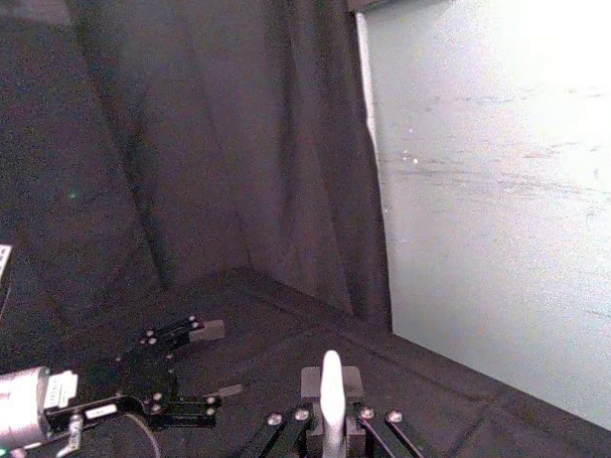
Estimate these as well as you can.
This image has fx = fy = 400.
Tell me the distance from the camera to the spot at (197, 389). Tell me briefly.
Its depth is about 49.7 centimetres.

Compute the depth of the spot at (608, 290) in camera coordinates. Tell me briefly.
I'd say 59.8 centimetres.

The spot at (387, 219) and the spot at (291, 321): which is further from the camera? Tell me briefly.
The spot at (387, 219) is more distant.

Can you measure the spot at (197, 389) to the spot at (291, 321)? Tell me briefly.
Around 17.6 centimetres.

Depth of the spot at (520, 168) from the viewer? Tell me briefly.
The camera is 64.4 centimetres from the spot at (520, 168).

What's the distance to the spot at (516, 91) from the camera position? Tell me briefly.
61.5 centimetres from the camera.

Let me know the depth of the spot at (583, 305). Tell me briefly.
It's roughly 63.1 centimetres from the lens.

